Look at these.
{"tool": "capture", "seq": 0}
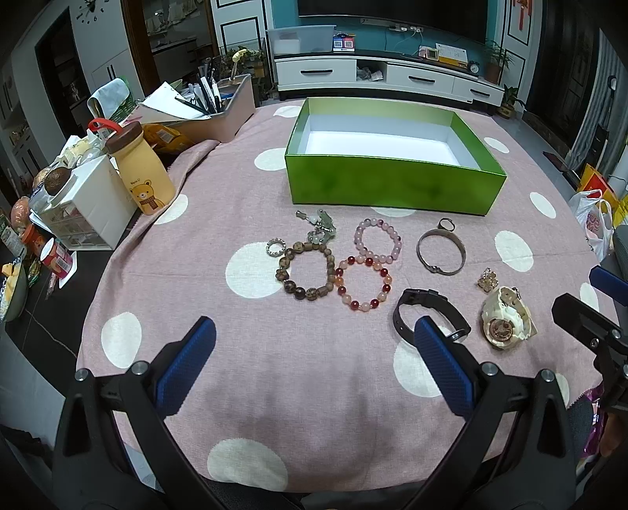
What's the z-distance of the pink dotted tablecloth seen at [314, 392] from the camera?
Approximately 174 millimeters.

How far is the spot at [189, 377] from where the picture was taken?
It's 77 millimeters away.

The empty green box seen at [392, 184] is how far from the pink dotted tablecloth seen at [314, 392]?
Estimated: 230 millimeters.

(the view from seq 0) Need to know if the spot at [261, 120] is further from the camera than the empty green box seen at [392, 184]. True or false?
true

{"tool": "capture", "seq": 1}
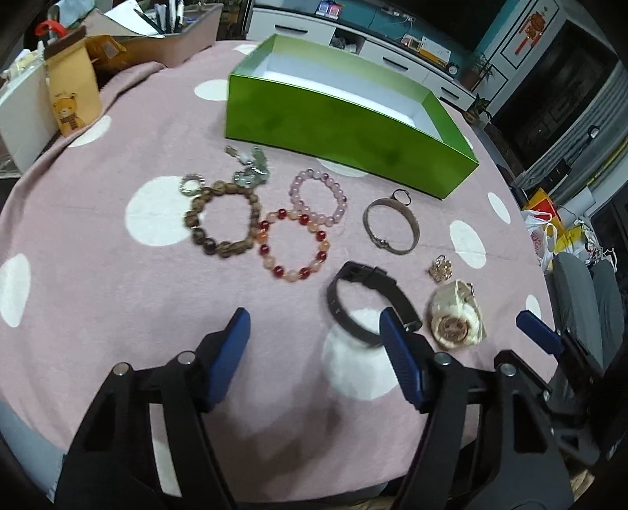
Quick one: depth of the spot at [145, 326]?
I'd say 124 millimeters.

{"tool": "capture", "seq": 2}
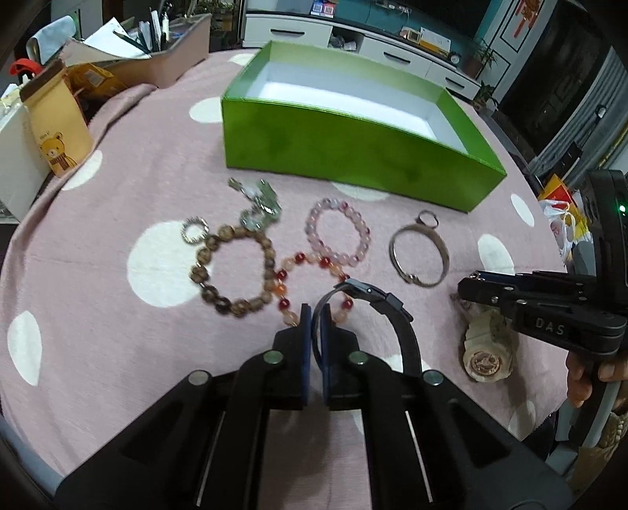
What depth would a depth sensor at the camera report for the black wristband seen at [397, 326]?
The depth is 120 millimeters.

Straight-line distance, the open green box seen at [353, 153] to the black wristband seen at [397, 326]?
About 137 millimeters.

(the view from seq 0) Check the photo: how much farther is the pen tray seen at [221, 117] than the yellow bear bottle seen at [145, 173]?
Approximately 107 millimeters.

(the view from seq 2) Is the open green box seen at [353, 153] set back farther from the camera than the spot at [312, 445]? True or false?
true

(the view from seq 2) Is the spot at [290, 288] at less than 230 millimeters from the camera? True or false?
true

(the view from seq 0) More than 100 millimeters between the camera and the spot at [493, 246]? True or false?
true

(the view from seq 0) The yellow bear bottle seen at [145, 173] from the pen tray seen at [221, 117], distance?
My estimate is 187 millimeters.

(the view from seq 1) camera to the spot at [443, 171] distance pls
Looks like 234 millimeters.

